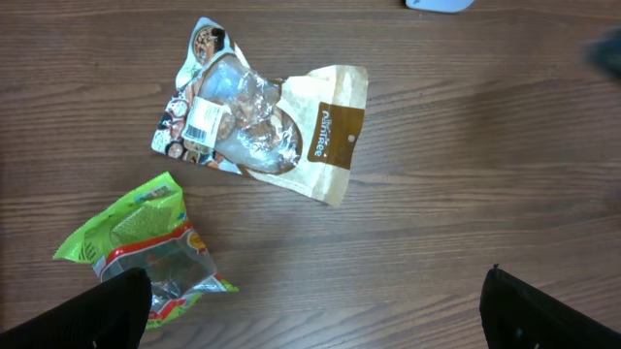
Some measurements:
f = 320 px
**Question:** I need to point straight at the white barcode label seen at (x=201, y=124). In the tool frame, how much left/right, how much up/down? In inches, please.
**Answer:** It's 4.7 inches left and 1.1 inches down.

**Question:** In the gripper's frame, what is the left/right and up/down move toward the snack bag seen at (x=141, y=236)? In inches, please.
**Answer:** You'd move 6.6 inches left and 4.6 inches down.

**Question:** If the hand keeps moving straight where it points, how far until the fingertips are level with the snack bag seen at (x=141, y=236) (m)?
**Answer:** 0.179 meters in the pointing direction.

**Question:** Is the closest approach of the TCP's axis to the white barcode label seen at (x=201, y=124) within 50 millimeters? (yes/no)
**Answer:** No

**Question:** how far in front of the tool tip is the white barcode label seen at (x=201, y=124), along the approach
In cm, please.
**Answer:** Something like 25.9 centimeters.

